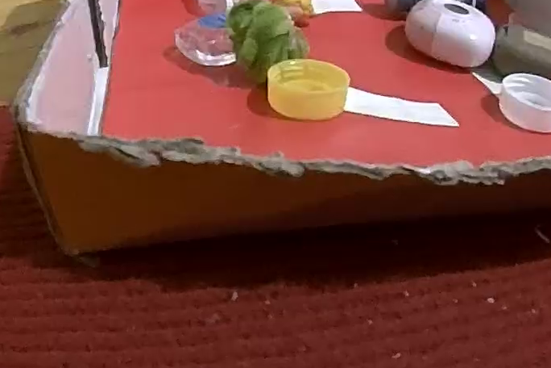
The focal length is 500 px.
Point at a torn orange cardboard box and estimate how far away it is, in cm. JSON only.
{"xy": [320, 201], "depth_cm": 11.6}
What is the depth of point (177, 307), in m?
0.13
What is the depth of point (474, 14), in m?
0.21
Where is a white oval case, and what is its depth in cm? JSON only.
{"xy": [450, 33], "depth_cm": 19.7}
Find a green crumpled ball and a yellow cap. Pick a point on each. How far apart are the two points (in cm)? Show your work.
Green crumpled ball: pixel (267, 29), depth: about 17.7 cm
Yellow cap: pixel (308, 89), depth: about 17.4 cm
Gap across the image: about 3.0 cm
Depth gap = 17.7 - 17.4 = 0.3 cm
Straight-line distance = sqrt(gap across the image^2 + depth gap^2) = sqrt(3.0^2 + 0.3^2) = 3.0 cm
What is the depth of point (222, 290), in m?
0.13
